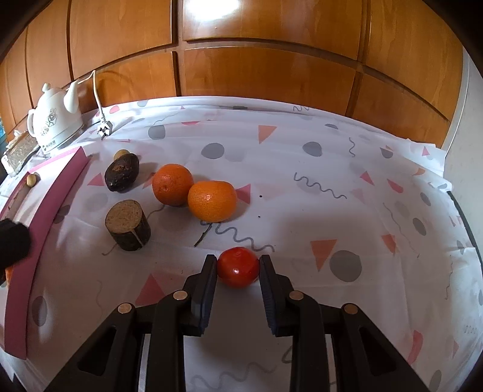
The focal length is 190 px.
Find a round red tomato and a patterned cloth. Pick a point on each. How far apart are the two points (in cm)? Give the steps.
Round red tomato: at (238, 267), depth ≈ 10.9 cm
Patterned cloth: at (302, 187), depth ≈ 19.8 cm
Offset in the image plane ≈ 9.4 cm
Depth offset = 19.8 - 10.9 = 8.9 cm
Distance = √(offset in the image plane² + depth offset²) = √(9.4² + 8.9²) = 12.9 cm
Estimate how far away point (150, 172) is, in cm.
20.5
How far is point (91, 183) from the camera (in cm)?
18.5
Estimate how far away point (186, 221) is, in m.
0.161
